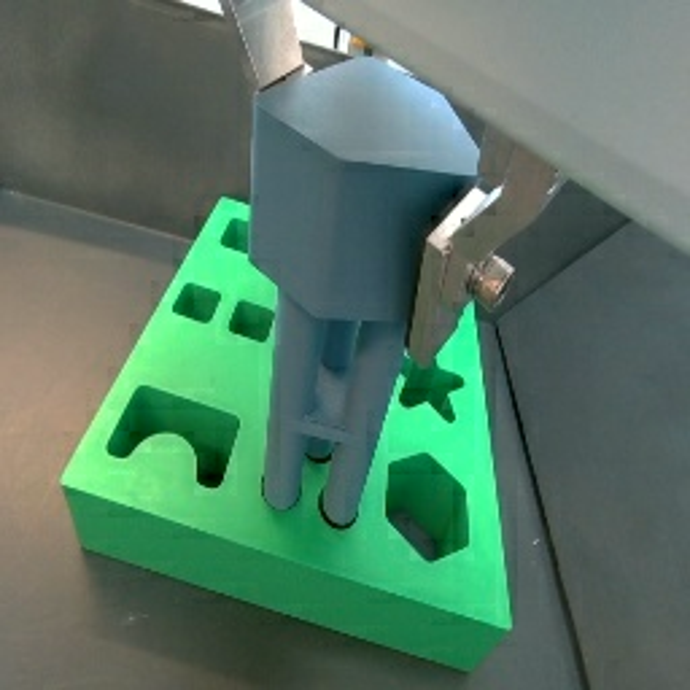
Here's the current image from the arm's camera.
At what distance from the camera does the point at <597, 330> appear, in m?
0.353 m from the camera.
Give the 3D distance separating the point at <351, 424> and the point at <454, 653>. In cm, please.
Around 12.9 cm, point to point.
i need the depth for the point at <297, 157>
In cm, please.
12.3 cm, roughly.
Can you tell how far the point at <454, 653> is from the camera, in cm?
About 22.9 cm from the camera.
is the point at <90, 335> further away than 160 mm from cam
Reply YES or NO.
YES.
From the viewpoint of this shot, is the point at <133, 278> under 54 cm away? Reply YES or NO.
YES.
